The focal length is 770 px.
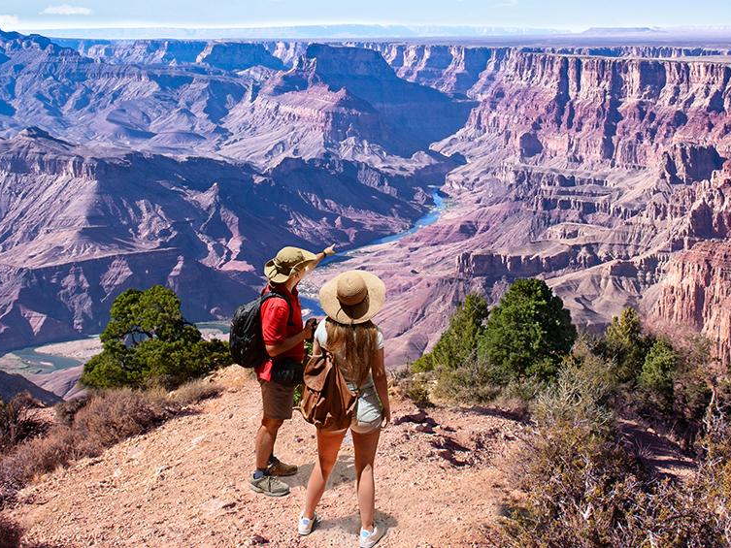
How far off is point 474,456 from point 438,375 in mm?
9081

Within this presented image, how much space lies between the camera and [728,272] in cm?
6407

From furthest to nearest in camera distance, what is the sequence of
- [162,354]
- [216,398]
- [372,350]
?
[162,354]
[216,398]
[372,350]

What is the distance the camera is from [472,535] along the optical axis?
1047 cm

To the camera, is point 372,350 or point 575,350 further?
point 575,350

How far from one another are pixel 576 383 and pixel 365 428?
8995mm

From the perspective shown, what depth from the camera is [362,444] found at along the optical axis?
1033 centimetres

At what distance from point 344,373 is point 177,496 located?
4489 millimetres

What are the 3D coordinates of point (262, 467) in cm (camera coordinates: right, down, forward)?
(-159, 301, 1210)

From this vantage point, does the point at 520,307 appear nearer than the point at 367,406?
No

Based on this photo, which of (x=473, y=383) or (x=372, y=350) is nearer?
(x=372, y=350)

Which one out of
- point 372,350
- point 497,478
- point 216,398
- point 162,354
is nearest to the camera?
point 372,350

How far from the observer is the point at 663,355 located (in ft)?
83.9

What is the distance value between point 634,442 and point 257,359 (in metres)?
9.22

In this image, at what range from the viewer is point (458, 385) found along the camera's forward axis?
66.7 feet

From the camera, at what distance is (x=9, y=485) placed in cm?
1381

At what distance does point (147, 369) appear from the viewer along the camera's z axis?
79.8ft

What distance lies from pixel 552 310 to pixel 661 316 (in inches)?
1856

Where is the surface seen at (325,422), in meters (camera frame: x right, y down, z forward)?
(-0.51, 1.92, 10.06)

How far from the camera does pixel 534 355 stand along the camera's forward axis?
2536 cm

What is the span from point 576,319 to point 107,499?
219ft

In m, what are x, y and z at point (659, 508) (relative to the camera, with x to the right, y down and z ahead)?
(3.74, 2.99, 9.64)

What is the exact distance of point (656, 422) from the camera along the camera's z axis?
2290 centimetres
